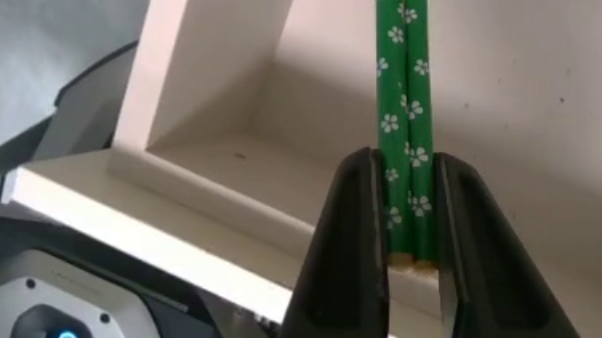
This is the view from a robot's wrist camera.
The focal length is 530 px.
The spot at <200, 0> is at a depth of 28.3 centimeters.
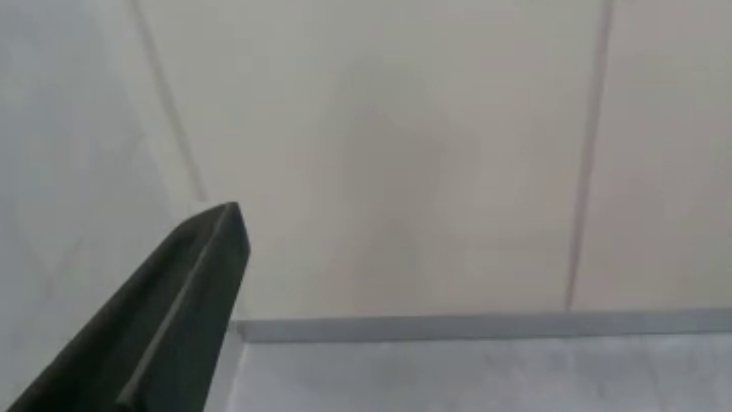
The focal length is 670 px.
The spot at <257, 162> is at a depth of 69.2 centimeters.
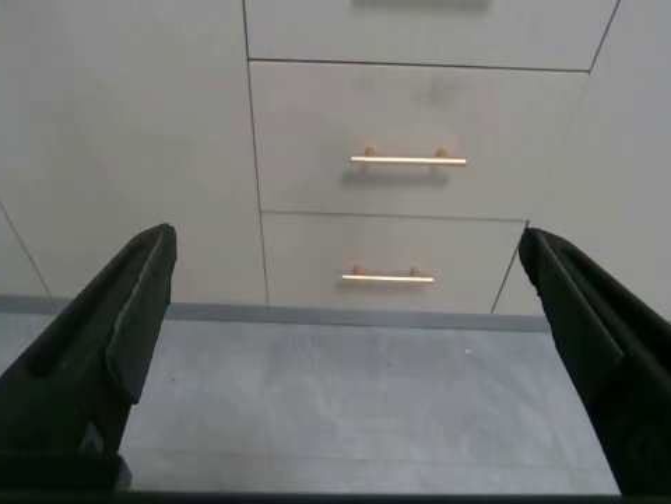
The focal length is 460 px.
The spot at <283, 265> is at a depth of 74.6 centimeters.
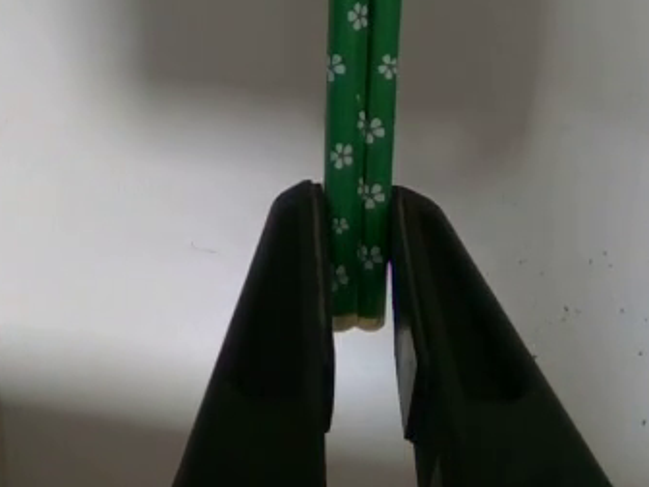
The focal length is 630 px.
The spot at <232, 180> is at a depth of 16.9 centimeters.
